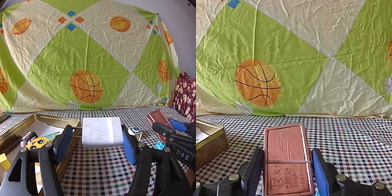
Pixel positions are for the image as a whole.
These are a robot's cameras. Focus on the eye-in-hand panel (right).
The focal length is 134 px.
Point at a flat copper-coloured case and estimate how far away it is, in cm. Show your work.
Pixel: (287, 158)
Endpoints: (264, 163), (312, 160)
Apparent span = √((312 − 264)² + (163 − 160)²) = 48 px
True span ≈ 4.1 cm
Distance from the camera = focal length × true span ÷ apparent span = 134 × 4.1 ÷ 48 = 11.4 cm
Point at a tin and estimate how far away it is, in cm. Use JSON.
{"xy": [202, 156], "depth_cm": 22.9}
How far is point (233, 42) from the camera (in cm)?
36.7
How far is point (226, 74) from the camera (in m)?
0.410
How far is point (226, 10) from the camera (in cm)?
32.2
